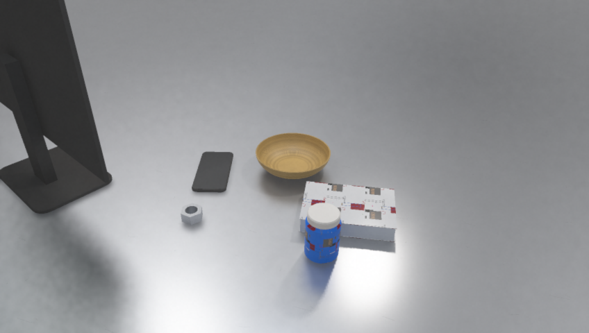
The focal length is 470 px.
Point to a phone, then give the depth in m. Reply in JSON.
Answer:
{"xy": [212, 172], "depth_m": 1.050}

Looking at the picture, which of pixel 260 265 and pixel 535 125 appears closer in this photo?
pixel 260 265

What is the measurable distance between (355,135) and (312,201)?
0.34 metres

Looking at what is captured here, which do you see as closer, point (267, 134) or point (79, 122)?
point (79, 122)

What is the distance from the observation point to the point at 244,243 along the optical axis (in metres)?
0.87

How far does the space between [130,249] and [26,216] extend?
0.25m

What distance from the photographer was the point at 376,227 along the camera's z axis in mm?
872

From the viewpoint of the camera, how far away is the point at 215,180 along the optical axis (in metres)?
1.02

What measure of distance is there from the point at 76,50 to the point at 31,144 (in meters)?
0.35

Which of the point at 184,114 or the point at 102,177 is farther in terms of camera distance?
the point at 184,114

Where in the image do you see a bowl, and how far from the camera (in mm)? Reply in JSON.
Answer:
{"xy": [292, 155], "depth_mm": 1120}

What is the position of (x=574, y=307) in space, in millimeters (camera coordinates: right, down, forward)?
(453, 229, 761)

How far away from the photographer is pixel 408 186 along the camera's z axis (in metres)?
1.03

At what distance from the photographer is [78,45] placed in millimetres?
1733

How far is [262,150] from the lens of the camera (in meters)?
1.09

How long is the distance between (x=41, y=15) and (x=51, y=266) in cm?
41.9

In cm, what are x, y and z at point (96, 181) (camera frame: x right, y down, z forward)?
(-42.7, 3.2, 101.2)

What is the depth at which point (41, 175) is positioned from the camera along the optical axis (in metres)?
0.99

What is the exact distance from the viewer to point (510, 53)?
68.19 inches

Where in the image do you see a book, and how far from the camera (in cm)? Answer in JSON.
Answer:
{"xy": [355, 209], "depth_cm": 91.0}

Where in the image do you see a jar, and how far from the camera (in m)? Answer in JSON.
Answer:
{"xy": [322, 233], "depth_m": 0.787}
